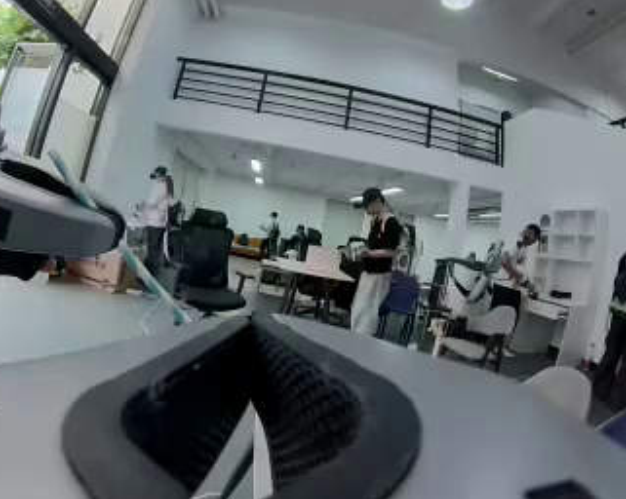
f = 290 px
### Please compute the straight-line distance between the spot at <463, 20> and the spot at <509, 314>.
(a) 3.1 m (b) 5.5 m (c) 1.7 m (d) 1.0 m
b

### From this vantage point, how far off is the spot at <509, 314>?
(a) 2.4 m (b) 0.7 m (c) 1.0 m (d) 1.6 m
a

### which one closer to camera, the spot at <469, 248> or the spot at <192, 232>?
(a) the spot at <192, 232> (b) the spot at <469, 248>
a

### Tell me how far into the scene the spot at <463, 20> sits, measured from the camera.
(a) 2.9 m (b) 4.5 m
b

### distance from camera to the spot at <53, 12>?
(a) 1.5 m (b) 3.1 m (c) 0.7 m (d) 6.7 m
a

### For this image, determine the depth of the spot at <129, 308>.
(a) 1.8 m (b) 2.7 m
b

